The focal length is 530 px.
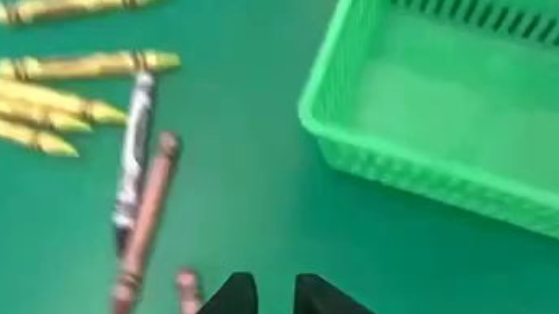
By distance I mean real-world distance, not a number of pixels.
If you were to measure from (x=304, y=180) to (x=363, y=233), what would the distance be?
0.035 m

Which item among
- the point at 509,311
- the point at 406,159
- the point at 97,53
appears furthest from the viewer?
the point at 97,53

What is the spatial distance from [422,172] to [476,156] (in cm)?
5.4

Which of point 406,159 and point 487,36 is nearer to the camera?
point 406,159

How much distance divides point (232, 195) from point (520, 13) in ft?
0.505

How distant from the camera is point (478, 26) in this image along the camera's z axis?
26.7cm

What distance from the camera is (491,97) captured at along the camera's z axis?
257mm

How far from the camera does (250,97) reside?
25.6 cm

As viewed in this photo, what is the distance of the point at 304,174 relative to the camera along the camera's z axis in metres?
0.242

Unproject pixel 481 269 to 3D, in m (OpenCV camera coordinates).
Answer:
(0.084, 0.048, 0.228)

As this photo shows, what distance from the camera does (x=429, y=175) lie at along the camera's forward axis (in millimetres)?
201

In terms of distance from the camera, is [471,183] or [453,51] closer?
[471,183]

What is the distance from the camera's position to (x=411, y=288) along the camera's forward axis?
224 mm

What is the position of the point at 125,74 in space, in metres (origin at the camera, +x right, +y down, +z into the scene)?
(-0.076, -0.040, 0.257)

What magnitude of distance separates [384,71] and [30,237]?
0.595 feet

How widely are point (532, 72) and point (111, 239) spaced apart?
208mm

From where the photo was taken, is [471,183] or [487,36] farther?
[487,36]

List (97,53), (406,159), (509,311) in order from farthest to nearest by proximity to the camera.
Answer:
(97,53)
(509,311)
(406,159)

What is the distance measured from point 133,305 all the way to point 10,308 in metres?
0.054

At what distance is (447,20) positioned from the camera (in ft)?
0.885

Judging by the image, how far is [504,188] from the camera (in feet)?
0.607

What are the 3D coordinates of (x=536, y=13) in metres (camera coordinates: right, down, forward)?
(0.113, -0.062, 0.252)

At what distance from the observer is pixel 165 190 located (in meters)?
0.234
